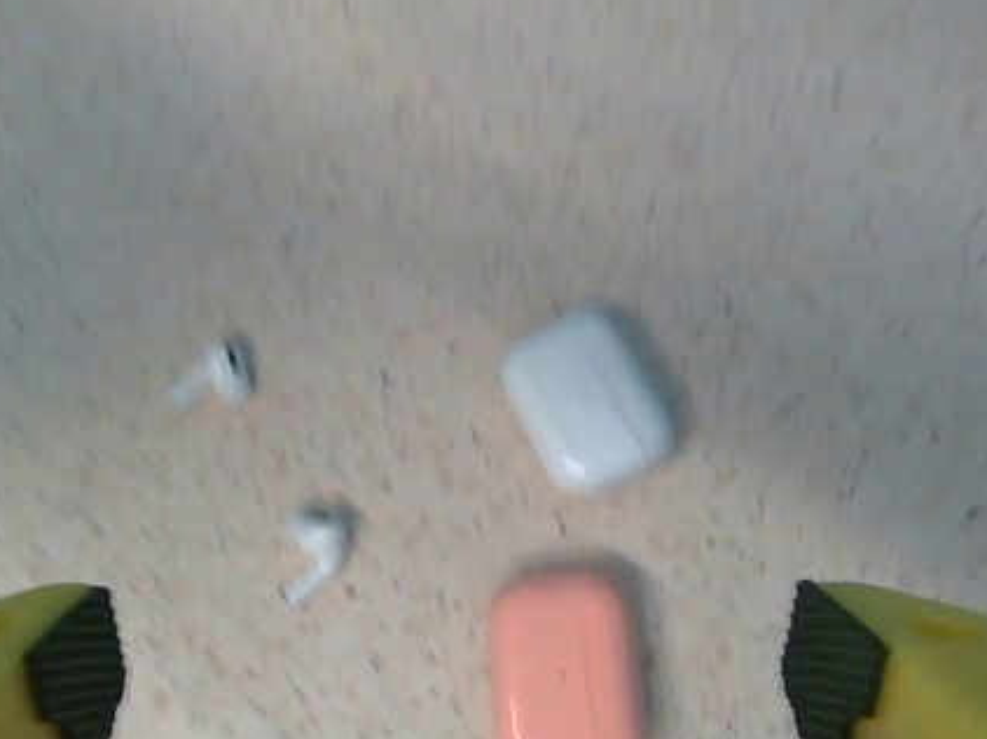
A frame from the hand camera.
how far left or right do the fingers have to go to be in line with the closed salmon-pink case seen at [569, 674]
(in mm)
36 millimetres right
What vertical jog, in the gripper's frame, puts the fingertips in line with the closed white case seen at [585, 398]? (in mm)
89 millimetres down
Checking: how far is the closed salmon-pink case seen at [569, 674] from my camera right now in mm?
264 millimetres
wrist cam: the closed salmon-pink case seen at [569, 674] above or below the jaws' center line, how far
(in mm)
144 millimetres down
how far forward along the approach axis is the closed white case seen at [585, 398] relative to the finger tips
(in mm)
181 millimetres
